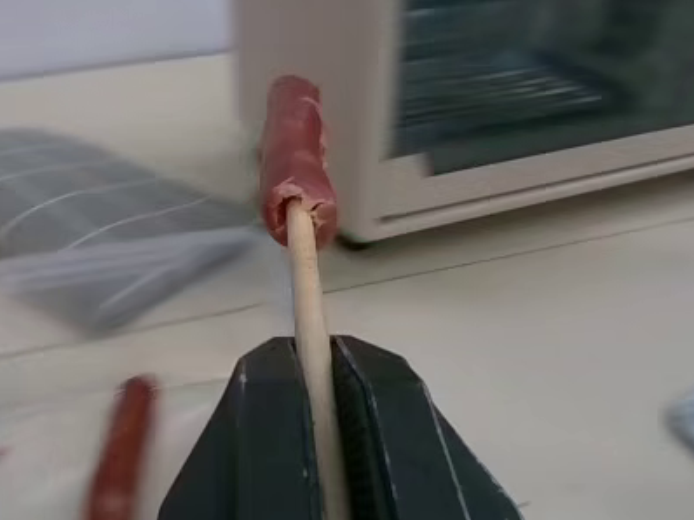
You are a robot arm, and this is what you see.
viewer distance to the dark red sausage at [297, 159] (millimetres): 138
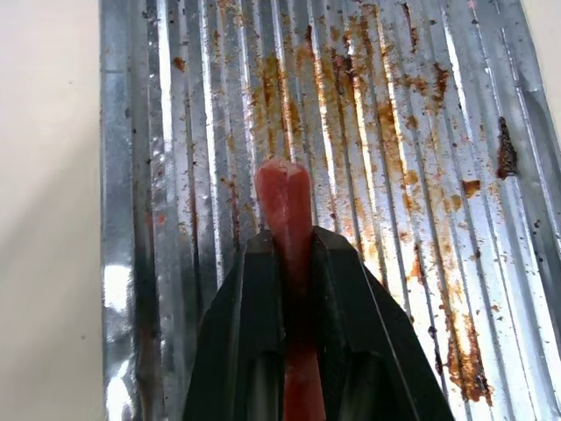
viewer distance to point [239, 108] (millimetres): 121
